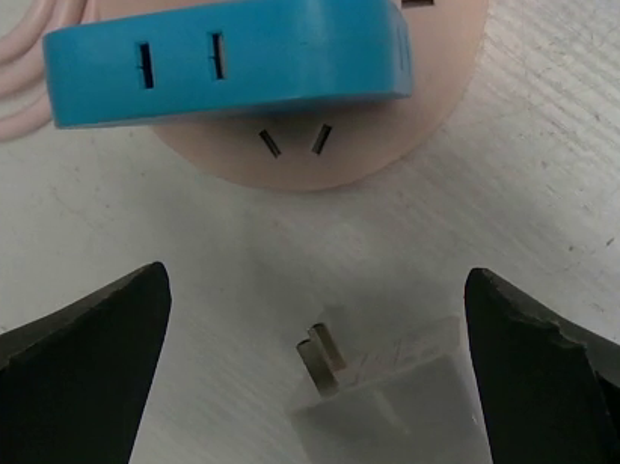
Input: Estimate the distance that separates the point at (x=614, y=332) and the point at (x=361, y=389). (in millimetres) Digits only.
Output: 77
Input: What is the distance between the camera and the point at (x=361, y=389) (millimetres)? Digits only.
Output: 161
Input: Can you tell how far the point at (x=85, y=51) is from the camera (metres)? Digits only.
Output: 0.098
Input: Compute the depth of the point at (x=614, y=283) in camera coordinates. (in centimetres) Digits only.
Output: 16.6
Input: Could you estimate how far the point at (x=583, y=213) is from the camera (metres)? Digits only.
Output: 0.165
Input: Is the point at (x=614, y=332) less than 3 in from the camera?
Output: nope
